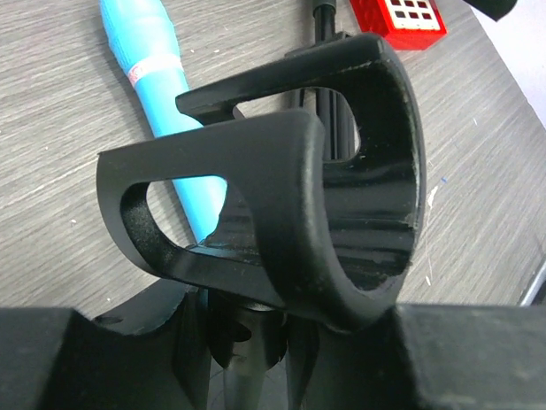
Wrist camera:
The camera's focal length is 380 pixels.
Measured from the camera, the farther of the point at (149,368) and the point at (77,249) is the point at (77,249).
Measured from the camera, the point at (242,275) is 7.8 cm away.
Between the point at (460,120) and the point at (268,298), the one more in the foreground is the point at (268,298).
